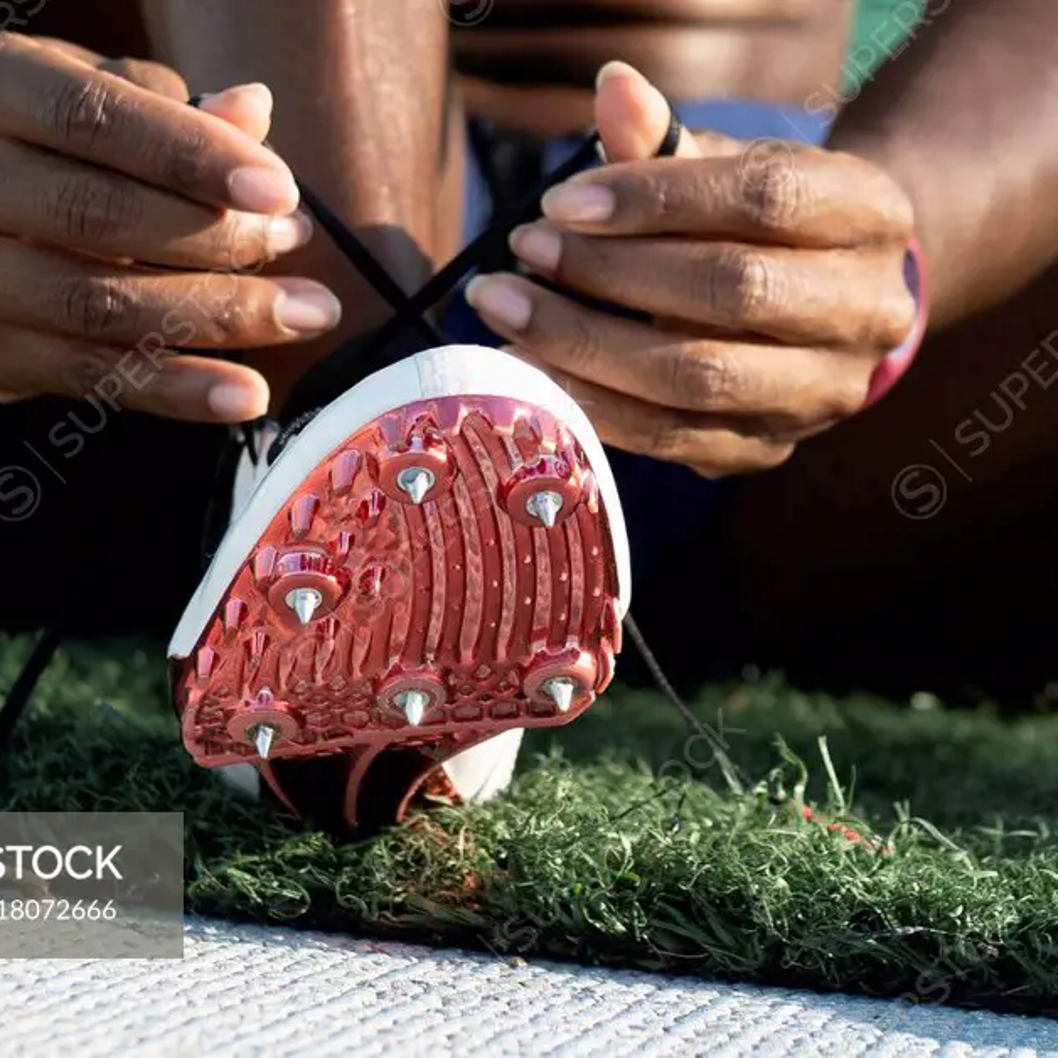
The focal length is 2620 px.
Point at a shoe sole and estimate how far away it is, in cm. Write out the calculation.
Location: (410, 575)
Edge pixels: (186, 742), (593, 440)
Span in the image = sqrt((593 - 186)**2 + (742 - 440)**2) = 507 px
Physical span ~ 10.5 cm
Distance from the camera = focal length * physical span / span in the image = 2620 * 10.5 / 507 = 54.3 cm
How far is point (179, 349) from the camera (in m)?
0.58
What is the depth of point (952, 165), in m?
0.66
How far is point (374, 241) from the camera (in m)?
0.60
